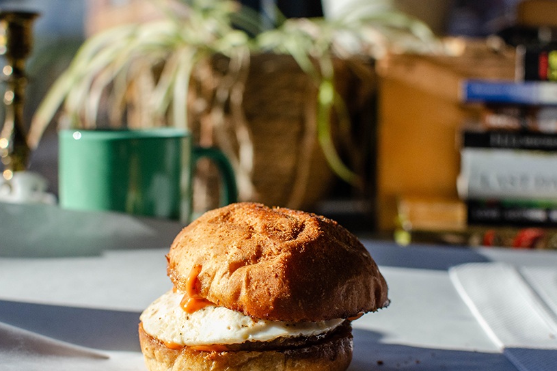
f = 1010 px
how far the fried egg at [218, 324] from the candlestick base at [16, 189] Answer: 0.306 m.
Tell me the distance from the camera to the fried egg. Answer: 0.478 m.
The golden brown crust at [277, 264] closer than the brass candlestick? Answer: Yes.
If I'm looking through this camera, how far away is the bottom bun half? Answer: 0.472 m.
how far away is the green ceramic mug from the camera in this shot Answer: 0.681 m.
